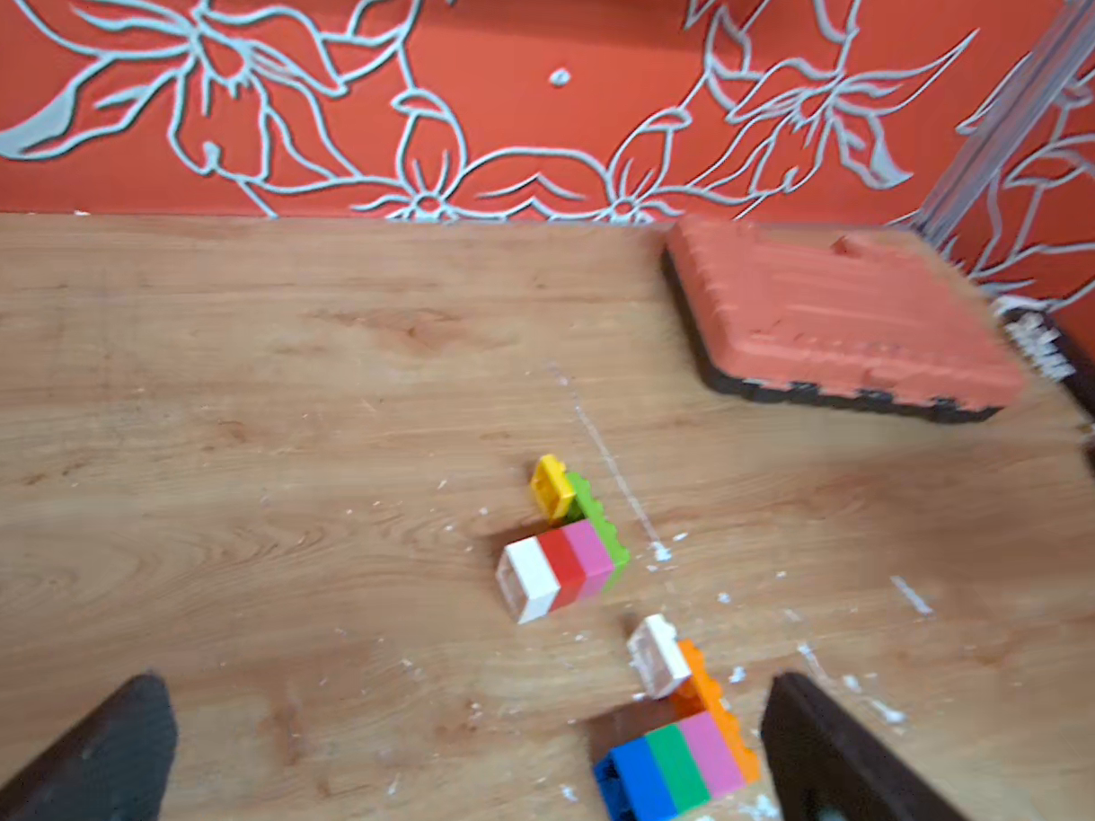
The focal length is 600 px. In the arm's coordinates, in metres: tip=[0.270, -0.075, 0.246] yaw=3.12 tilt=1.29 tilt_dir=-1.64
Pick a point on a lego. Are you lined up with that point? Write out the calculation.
Lego: at (524, 571)
Going straight down, the gripper lands: below the picture
Error right in the picture ≈ 0.062 m
Error up in the picture ≈ 0.136 m
Picture right, in the arm's axes = (cos(yaw), sin(yaw)) = (cos(3.12), sin(3.12)) = (-1.000, 0.022)
Picture up, in the arm's axes = (-sin(yaw), cos(yaw)) = (-0.022, -1.000)
Move = error right · picture right + error up · picture up = 0.062 · (-1.000, 0.022) + 0.136 · (-0.022, -1.000) = (-0.065, -0.135) m
Target = tip + move = (0.270, -0.075) + (-0.065, -0.135) = (0.205, -0.210) m
Length of the move = √((-0.065)² + (-0.135)²) = 0.150 m
Lined up (within 0.02 m)? 0.150 ≥ 0.02, so no
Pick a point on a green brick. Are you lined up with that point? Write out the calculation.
Green brick: at (680, 770)
Going straight down, the gripper lands: below the picture
Error right in the picture ≈ 0.132 m
Error up in the picture ≈ 0.049 m
Picture right, in the arm's axes = (cos(yaw), sin(yaw)) = (cos(3.12), sin(3.12)) = (-1.000, 0.022)
Picture up, in the arm's axes = (-sin(yaw), cos(yaw)) = (-0.022, -1.000)
Move = error right · picture right + error up · picture up = 0.132 · (-1.000, 0.022) + 0.049 · (-0.022, -1.000) = (-0.133, -0.046) m
Target = tip + move = (0.270, -0.075) + (-0.133, -0.046) = (0.137, -0.121) m
Length of the move = √((-0.133)² + (-0.046)²) = 0.141 m
Lined up (within 0.02 m)? 0.141 ≥ 0.02, so no
